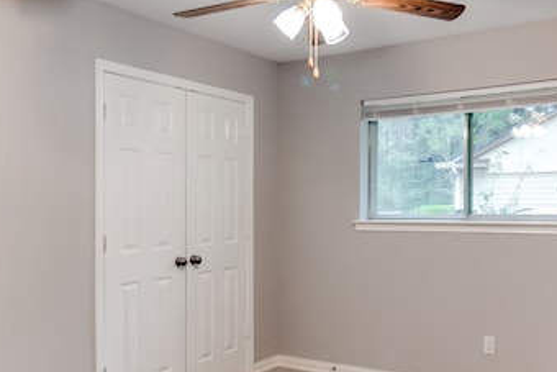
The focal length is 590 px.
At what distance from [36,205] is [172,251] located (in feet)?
3.25

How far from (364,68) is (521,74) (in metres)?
1.16

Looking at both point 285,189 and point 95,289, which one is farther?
point 285,189

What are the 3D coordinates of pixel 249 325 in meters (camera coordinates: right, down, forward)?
(-0.21, 1.06, 4.51)

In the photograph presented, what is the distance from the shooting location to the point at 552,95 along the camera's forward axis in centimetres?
355

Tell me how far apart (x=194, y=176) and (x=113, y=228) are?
74cm

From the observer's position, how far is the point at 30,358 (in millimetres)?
3072

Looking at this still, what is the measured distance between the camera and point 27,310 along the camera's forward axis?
121 inches

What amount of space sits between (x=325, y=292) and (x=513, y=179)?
1.65m

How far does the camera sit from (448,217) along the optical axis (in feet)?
13.3

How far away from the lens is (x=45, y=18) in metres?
3.17

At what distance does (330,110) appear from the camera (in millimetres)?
4522

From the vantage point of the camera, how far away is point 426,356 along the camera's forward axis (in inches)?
157

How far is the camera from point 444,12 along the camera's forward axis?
7.85ft

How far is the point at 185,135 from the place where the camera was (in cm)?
396

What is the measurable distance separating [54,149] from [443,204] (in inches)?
99.4

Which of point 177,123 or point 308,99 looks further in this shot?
point 308,99

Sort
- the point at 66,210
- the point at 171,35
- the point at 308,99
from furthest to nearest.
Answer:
the point at 308,99, the point at 171,35, the point at 66,210

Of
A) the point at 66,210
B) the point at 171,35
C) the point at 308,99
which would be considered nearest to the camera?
the point at 66,210

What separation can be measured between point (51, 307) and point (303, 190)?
211 centimetres

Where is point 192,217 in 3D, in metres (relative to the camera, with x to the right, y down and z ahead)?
(-0.57, 0.21, 4.01)

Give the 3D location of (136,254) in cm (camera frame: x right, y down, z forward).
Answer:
(-84, 41, 362)
